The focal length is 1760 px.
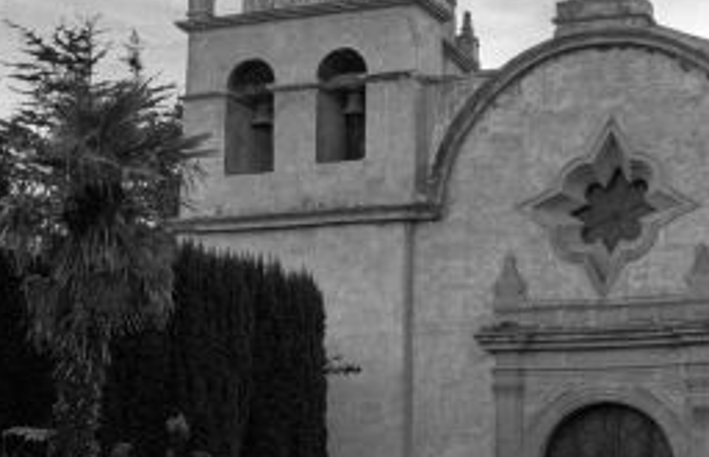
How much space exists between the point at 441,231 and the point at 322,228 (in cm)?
191

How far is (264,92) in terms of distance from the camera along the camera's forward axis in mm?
28828

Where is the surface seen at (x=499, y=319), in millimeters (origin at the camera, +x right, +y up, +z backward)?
(2161, -1357, -26117)

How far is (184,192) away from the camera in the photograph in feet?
56.0

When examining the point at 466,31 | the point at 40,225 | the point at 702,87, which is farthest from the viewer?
the point at 466,31

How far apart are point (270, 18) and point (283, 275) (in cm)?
539

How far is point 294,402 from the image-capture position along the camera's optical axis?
79.6 feet

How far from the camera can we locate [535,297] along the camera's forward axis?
26.1 meters

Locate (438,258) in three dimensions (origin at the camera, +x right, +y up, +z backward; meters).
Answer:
(1.29, -0.46, -26.80)

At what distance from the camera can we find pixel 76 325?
16235 millimetres

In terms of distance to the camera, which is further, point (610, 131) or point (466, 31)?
point (466, 31)

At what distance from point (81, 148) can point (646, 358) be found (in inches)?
455

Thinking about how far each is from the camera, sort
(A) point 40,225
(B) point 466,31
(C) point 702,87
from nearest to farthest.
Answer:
(A) point 40,225, (C) point 702,87, (B) point 466,31

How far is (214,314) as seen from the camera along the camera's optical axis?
22628 millimetres

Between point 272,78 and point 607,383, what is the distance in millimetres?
7765

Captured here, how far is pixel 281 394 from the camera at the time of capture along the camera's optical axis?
24.1 metres

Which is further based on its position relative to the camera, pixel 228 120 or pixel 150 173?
pixel 228 120

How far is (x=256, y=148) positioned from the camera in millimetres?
29407

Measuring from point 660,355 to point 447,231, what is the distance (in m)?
3.86

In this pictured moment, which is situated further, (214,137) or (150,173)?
(214,137)

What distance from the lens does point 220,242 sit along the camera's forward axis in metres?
28.3

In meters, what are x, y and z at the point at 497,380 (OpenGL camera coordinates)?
(2.10, -2.24, -25.91)

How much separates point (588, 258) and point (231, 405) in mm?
6294
